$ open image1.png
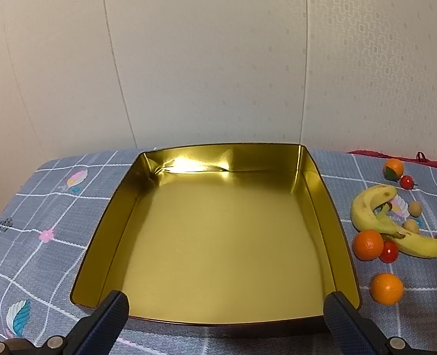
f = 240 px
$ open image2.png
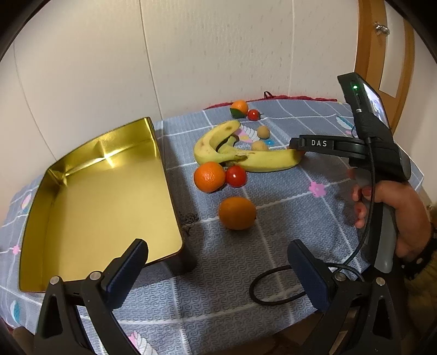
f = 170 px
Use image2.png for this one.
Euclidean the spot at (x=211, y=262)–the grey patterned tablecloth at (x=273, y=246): 7 centimetres
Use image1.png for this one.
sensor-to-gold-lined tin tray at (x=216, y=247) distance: 28 centimetres
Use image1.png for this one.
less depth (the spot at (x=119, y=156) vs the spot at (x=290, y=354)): the spot at (x=290, y=354)
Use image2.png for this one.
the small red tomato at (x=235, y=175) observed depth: 21 centimetres
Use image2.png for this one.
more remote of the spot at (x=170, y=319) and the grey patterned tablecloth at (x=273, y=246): the grey patterned tablecloth at (x=273, y=246)
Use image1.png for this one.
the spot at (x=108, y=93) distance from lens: 50 centimetres
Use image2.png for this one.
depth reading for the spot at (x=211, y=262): 16 centimetres
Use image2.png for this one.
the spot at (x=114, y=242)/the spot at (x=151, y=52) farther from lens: the spot at (x=151, y=52)
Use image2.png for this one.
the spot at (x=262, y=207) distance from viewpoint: 20 centimetres
